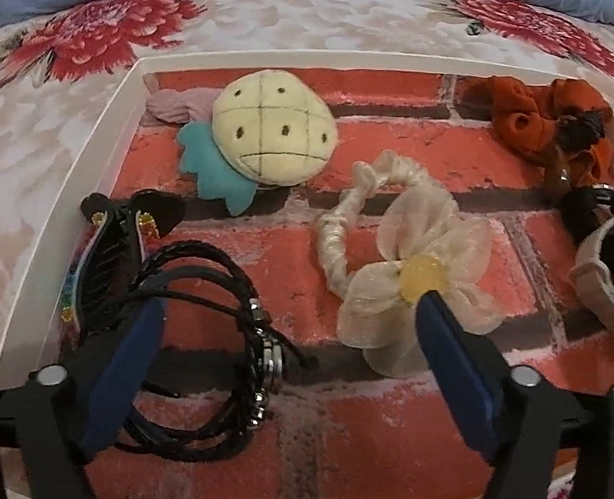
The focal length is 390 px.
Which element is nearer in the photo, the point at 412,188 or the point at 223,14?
the point at 412,188

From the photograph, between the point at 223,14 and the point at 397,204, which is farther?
the point at 223,14

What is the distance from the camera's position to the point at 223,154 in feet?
0.547

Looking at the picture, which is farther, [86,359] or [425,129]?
[425,129]

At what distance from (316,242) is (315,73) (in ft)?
0.405

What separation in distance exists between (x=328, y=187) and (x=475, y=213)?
77 mm

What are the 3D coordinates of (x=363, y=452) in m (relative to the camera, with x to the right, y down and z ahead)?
(0.019, 0.068, 0.115)

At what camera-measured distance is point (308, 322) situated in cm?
14.5

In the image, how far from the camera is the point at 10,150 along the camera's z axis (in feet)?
0.652

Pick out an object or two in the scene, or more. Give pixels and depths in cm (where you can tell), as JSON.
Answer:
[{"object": "cream flower scrunchie", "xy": [407, 275], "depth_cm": 13.4}, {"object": "plush pineapple hair tie", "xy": [269, 137]}, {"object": "shallow white tray", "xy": [59, 227], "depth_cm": 13.3}]

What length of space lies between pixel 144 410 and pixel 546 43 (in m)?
0.516

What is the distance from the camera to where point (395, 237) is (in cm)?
13.9

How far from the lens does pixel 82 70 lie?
271mm

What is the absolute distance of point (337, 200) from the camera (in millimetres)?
183

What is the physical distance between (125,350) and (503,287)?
0.149 metres

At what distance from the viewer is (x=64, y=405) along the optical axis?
65 mm

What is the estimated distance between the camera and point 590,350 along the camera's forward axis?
0.445 feet

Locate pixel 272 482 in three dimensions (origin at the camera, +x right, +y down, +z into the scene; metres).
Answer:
(-0.010, 0.075, 0.108)
